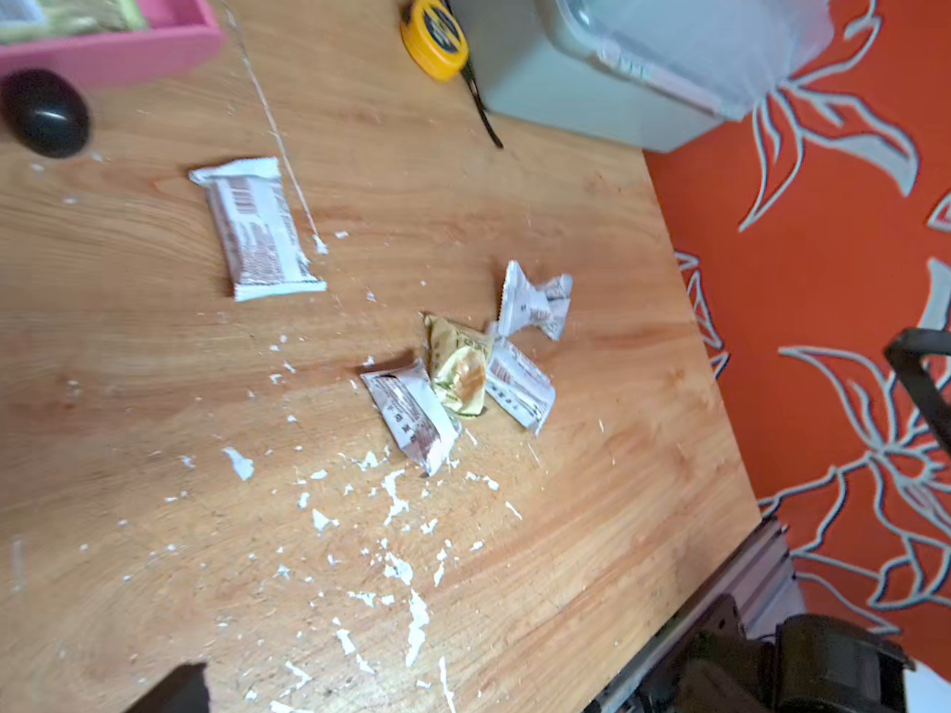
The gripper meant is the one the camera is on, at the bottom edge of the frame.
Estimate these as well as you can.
1. How far is the yellow packet at (462,349) laterally from where the fingertips are? Roughly is fine.
Right 18 mm.
2. How far must the end effector move forward until its tips are level with the yellow packet at (462,349)? Roughly is fine.
About 254 mm.
